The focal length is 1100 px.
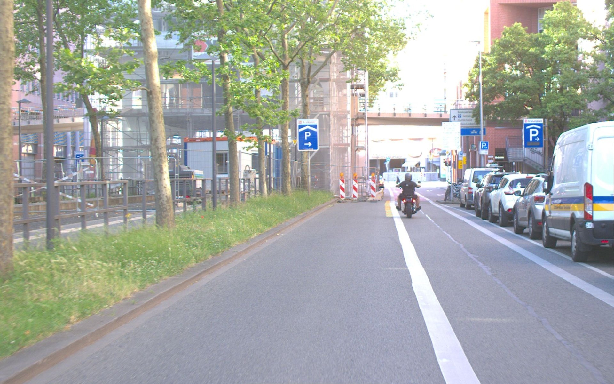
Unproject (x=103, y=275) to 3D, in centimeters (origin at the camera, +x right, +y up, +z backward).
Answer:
(-223, -96, -1214)

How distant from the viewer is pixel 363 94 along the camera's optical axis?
74.8 meters

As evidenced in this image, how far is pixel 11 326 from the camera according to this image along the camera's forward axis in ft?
30.5

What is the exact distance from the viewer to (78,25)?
199 ft

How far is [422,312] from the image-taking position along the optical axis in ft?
39.4

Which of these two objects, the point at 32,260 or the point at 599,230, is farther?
the point at 599,230

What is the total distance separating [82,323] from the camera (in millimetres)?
10108

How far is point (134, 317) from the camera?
11.0 metres

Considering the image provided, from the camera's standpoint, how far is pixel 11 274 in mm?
12186

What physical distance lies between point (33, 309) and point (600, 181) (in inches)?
440

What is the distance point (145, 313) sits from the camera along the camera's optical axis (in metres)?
11.4

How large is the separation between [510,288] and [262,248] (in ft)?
24.7

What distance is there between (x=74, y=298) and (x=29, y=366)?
3.46m

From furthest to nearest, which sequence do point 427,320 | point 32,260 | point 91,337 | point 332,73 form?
point 332,73 → point 32,260 → point 427,320 → point 91,337

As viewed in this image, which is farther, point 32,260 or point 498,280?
point 498,280

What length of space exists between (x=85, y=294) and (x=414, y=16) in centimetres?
5010

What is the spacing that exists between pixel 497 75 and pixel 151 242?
149 ft

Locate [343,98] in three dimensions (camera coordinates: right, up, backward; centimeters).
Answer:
(251, 587, -7213)

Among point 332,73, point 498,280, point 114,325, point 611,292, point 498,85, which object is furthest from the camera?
point 332,73

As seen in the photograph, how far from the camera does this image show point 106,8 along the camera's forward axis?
57.9 meters

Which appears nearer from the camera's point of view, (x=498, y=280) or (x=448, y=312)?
(x=448, y=312)

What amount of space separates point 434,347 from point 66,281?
4.55 meters

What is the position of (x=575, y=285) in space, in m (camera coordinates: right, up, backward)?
(3.75, -1.35, -15.21)
